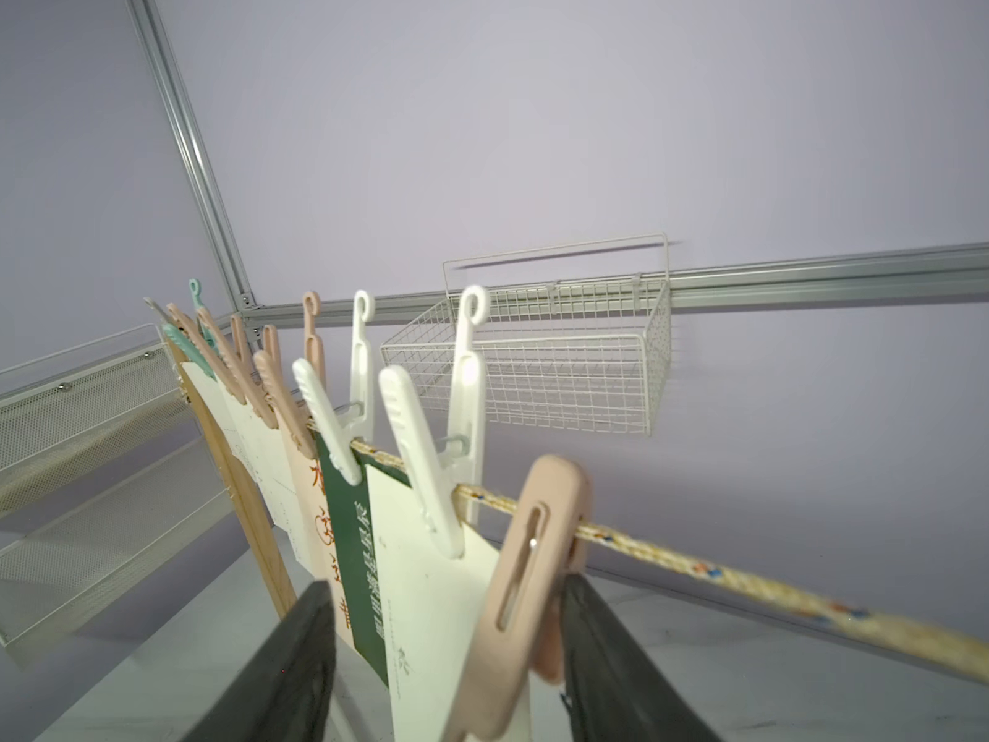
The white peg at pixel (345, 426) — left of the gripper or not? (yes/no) Yes
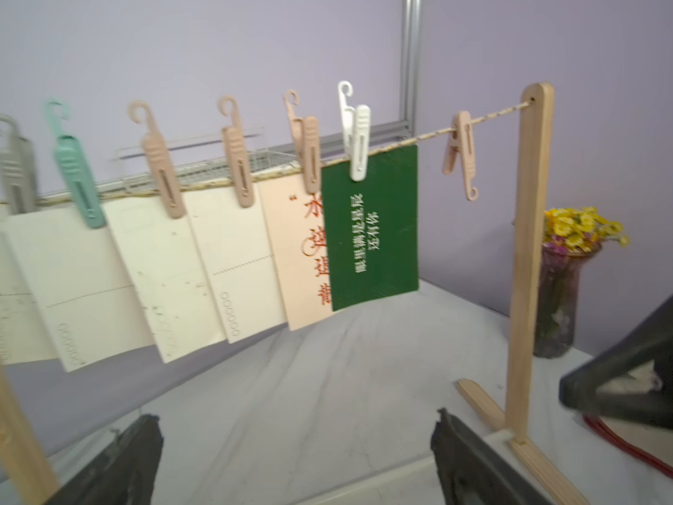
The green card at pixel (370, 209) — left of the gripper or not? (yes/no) No
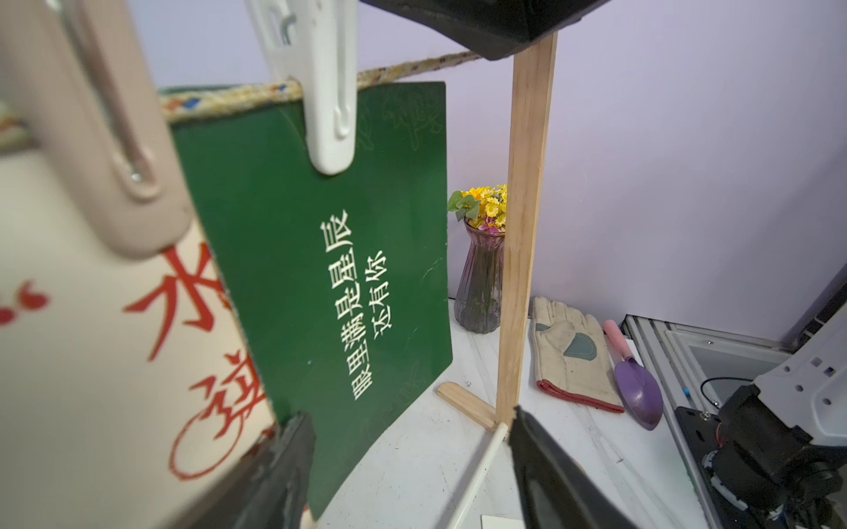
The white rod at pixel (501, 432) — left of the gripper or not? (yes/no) No
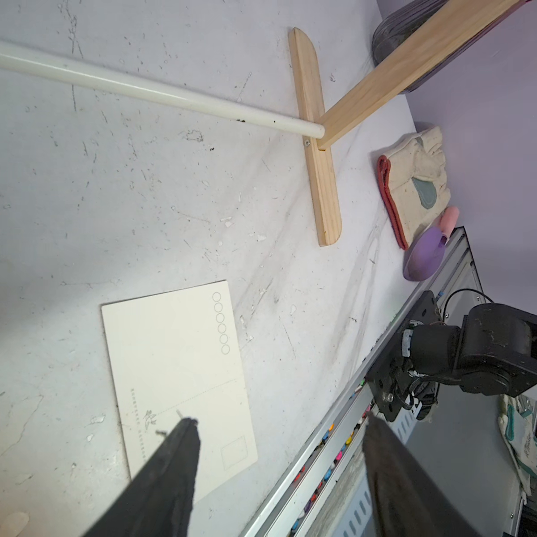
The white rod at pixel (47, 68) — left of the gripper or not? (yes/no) Yes
